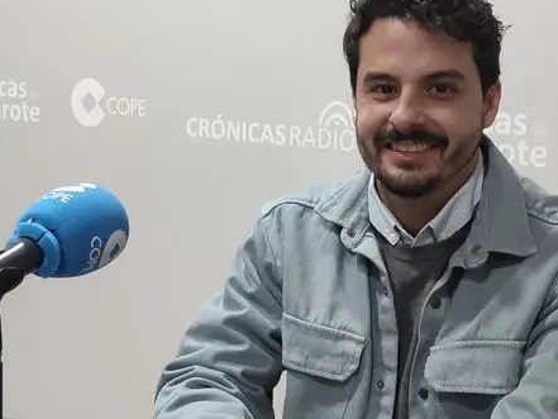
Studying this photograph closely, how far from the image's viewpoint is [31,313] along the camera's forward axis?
10.6 ft

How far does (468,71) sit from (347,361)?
1.49 feet

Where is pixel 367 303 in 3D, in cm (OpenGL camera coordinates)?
(13, -14, -151)

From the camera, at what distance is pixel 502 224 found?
1.47 metres

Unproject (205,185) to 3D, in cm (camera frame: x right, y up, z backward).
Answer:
(-20, 7, -283)

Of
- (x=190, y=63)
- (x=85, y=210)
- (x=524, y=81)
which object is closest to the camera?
(x=85, y=210)

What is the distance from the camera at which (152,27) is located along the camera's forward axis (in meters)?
2.86

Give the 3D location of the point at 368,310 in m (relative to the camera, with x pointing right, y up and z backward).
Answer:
(0.13, -0.15, -1.51)

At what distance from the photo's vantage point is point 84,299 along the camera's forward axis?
10.2ft

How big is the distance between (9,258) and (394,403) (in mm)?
668

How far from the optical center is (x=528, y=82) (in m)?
2.30

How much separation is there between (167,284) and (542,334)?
1.67m

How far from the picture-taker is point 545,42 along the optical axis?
89.3 inches

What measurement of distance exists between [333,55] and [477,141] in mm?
1092

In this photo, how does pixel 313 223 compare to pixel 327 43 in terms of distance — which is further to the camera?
pixel 327 43

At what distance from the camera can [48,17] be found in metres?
3.07

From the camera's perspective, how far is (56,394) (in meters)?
3.22

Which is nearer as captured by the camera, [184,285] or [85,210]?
[85,210]

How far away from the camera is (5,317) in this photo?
3.25 meters

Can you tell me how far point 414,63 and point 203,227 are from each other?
1452 millimetres

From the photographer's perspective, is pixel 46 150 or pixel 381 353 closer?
pixel 381 353

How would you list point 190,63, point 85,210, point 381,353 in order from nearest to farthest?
point 85,210, point 381,353, point 190,63

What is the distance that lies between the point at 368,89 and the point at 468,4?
0.19 metres
